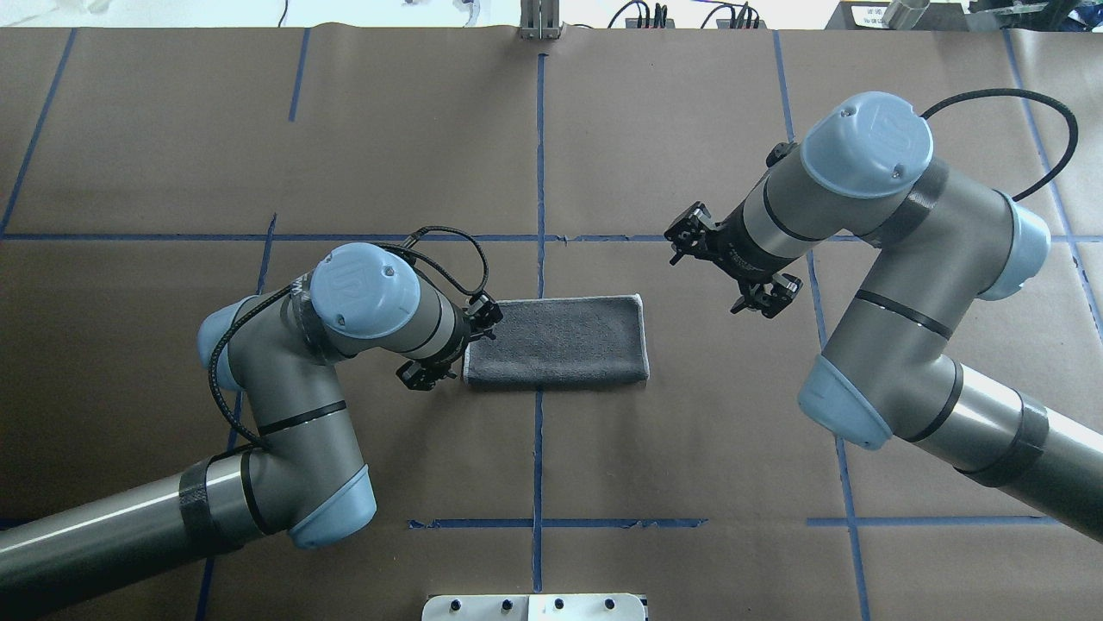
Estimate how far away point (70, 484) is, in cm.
76.2
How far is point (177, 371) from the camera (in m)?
0.821
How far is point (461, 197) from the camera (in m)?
0.925
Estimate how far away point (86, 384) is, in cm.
81.5
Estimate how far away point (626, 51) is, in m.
1.022
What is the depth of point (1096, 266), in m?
0.893
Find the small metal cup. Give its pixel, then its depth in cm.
(900, 15), 107.7 cm
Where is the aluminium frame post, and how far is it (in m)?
(539, 20), 0.992 m
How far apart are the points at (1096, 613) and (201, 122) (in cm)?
141.4
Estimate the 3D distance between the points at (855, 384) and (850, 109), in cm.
20.2
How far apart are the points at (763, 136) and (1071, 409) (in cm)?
57.1
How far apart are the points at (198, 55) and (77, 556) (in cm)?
86.4
